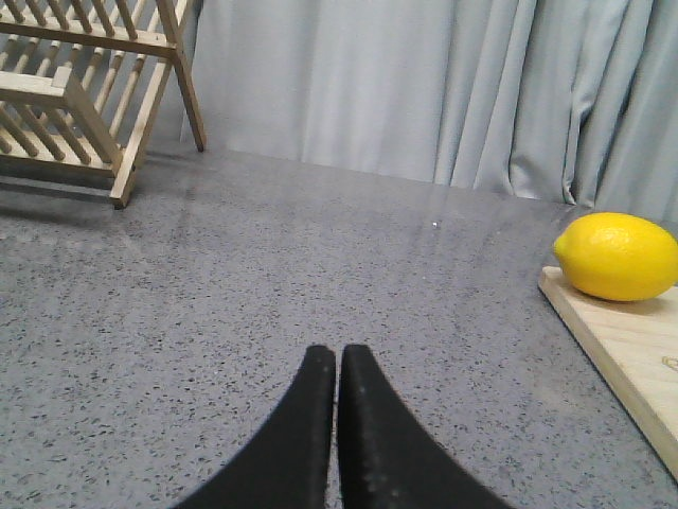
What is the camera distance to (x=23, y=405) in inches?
9.18

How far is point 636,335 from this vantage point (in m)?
0.345

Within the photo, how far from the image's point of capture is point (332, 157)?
775 mm

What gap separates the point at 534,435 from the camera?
26.4cm

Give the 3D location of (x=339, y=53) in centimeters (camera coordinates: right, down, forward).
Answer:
(0.0, -25.3, 73.9)

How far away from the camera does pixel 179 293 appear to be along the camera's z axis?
34.8cm

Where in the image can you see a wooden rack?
[86,86]

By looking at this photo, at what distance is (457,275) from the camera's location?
44.7 cm

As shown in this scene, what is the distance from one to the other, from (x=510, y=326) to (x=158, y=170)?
17.17 inches

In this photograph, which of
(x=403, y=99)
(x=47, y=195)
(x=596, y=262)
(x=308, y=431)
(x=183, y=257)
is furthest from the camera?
(x=403, y=99)

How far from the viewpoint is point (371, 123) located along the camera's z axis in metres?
0.750

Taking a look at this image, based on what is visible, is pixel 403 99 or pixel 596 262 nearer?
pixel 596 262

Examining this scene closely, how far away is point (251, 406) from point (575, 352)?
22.0 cm

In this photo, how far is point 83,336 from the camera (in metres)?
0.287

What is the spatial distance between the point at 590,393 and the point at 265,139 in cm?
57.2

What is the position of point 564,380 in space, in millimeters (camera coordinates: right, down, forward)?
(134, 88, 315)

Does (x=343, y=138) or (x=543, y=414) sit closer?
(x=543, y=414)

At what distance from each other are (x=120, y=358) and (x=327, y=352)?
20.5cm
